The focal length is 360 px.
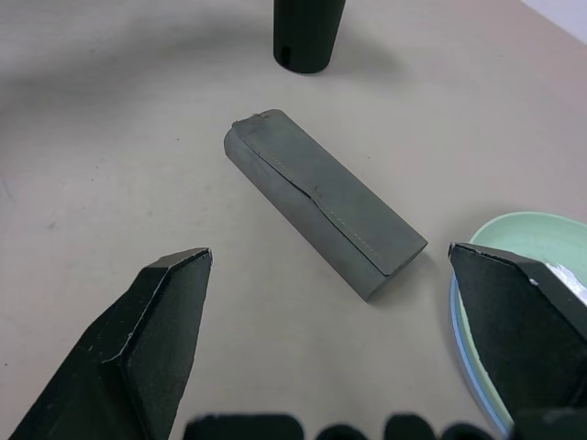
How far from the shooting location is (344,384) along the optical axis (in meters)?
0.187

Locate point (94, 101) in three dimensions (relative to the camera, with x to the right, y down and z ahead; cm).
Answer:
(-15.3, -9.5, 28.5)

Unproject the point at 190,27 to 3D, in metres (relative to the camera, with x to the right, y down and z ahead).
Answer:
(-0.102, -0.200, 0.373)

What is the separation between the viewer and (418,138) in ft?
1.081

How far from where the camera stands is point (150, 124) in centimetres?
28.0

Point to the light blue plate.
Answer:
(464, 343)

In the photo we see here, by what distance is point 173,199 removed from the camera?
0.240m

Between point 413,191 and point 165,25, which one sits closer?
point 413,191

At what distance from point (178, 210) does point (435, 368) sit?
7.15 inches

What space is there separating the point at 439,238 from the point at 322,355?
12.7cm

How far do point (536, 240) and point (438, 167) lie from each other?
0.306 ft

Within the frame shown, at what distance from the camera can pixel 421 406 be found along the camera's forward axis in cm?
18.8

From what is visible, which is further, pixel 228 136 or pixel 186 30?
pixel 186 30

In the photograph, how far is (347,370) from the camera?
0.630ft

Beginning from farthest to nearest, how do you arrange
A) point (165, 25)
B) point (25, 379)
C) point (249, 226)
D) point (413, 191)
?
point (165, 25) → point (413, 191) → point (249, 226) → point (25, 379)

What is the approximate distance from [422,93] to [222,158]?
23.6 cm

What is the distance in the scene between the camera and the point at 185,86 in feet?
1.029

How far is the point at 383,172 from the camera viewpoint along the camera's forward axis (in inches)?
11.49
